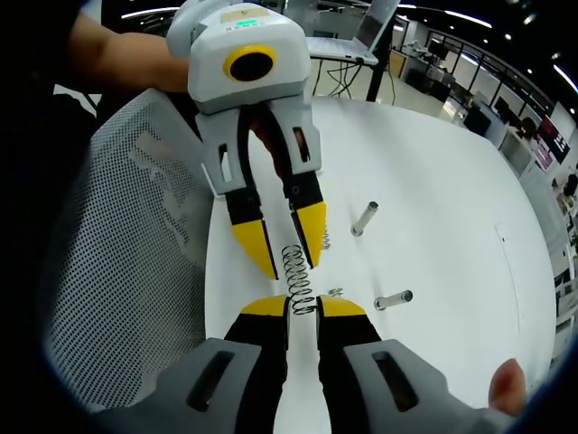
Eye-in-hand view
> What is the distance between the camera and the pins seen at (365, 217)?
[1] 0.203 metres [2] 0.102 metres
[1]
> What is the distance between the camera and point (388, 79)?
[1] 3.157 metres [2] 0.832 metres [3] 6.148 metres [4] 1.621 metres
[1]
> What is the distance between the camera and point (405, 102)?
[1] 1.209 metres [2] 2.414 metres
[2]
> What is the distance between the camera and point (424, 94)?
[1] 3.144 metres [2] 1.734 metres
[1]
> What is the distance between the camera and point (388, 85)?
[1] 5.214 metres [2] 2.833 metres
[2]
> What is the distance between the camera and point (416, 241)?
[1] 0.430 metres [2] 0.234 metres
[2]
